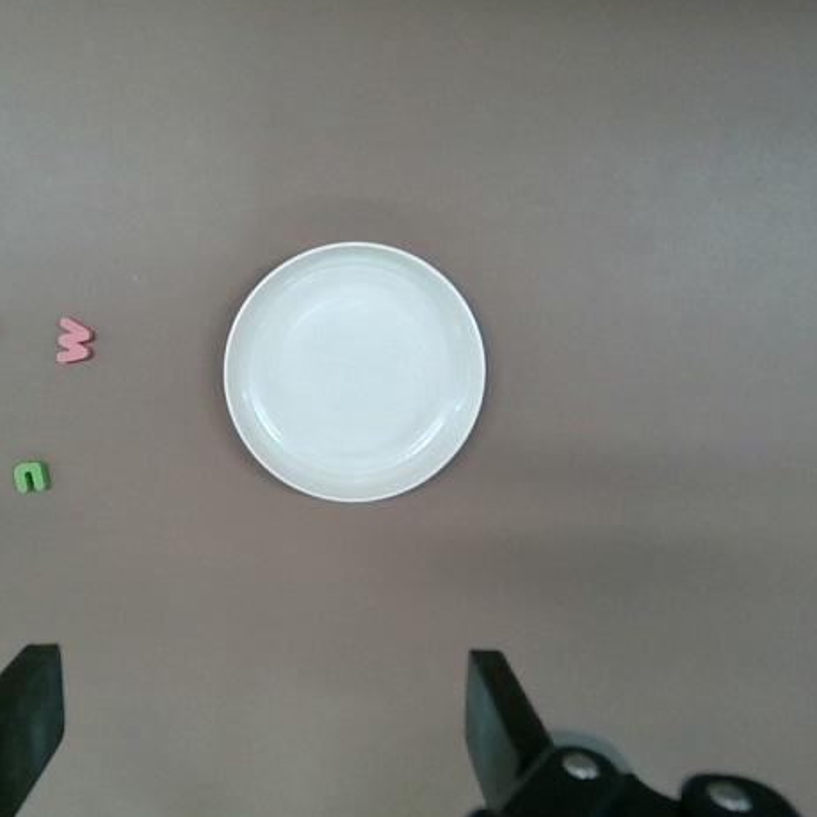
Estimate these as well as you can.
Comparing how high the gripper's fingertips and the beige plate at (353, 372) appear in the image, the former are lower.
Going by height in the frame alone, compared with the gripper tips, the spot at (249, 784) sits lower.
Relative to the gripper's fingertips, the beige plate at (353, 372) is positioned 44 mm right, 48 mm up and 386 mm forward.
